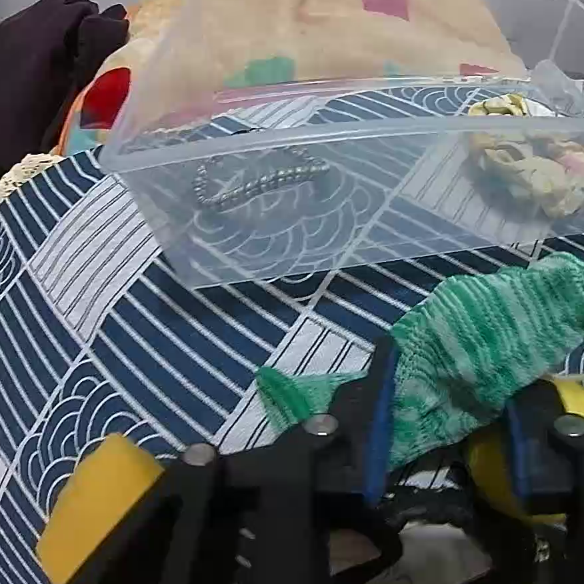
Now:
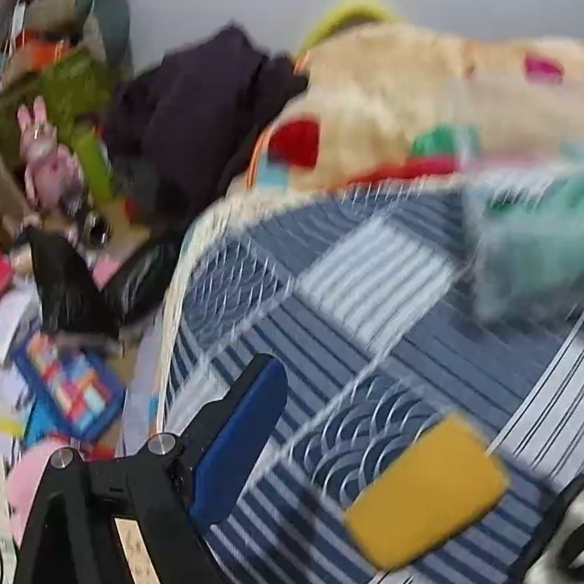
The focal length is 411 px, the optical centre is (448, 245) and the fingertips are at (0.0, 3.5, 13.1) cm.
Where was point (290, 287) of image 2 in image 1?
[21, 269]
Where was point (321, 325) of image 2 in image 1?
[40, 311]
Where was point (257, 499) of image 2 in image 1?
out of view
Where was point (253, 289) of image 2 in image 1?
out of view
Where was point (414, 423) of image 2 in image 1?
[113, 426]
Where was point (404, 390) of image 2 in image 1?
[107, 384]
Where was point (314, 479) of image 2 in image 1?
[38, 495]
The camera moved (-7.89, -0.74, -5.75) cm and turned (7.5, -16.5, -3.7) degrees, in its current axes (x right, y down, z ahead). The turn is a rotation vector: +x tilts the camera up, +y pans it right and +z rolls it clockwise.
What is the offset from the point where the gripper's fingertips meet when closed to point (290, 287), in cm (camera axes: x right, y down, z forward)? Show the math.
In image 1: (21, 269)
Lens distortion: too large to triangulate
Depth: about 23.4 cm
Right of the camera: about -9.5 cm
Down from the camera: about 2.5 cm
Offset = (right, down, depth) - fingertips = (-9.5, 2.5, 23.4) - (0.0, 3.5, 13.1) = (-9.5, -1.0, 10.3) cm
Between the fingers? no
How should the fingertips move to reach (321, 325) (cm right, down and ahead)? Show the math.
In image 1: (40, 311)
Lens distortion: too large to triangulate
Depth: about 21.6 cm
Right of the camera: about -7.0 cm
Down from the camera: about 4.4 cm
Offset = (right, down, depth) - fingertips = (-7.0, 4.4, 21.6) - (0.0, 3.5, 13.1) = (-7.0, 0.9, 8.5) cm
Between the fingers? no
